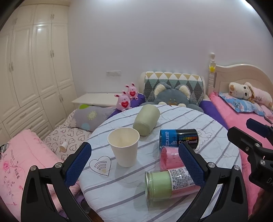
Operator: What distance is the round striped table @ (x=213, y=129) from the camera at?
Robot: 32.5 centimeters.
Operator: What distance is the pink can @ (x=170, y=160) from the camera at?
Robot: 19.5 centimeters.
Operator: What distance is the pale green cup @ (x=146, y=122) from the camera at?
Robot: 33.0 centimeters.
